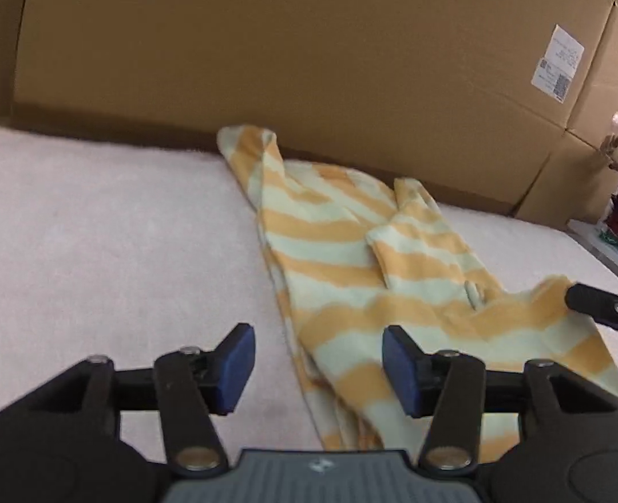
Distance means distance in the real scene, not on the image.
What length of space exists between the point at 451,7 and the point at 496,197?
28.2cm

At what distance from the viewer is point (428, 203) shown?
442mm

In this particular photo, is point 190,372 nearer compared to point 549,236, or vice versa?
point 190,372

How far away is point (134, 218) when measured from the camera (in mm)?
266

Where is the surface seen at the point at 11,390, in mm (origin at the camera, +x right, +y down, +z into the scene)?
(-118, 57, 133)

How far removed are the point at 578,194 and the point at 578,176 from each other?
48 millimetres

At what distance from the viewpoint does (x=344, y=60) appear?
38.4 cm

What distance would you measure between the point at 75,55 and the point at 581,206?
0.786m

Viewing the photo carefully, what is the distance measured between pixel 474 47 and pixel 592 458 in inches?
18.14

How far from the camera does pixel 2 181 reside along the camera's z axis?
0.793 feet

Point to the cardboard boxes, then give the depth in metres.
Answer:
(312, 21), 0.352 metres

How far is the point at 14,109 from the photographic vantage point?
1.038 feet

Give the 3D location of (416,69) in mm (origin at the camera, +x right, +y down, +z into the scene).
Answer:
(111, -190, 408)

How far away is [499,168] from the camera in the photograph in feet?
1.729

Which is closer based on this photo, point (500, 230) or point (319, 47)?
point (319, 47)

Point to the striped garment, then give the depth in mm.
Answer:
(369, 273), 280 mm

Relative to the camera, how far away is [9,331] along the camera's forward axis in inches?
6.10

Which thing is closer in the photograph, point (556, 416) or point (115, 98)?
point (556, 416)

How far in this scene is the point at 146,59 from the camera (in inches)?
13.02
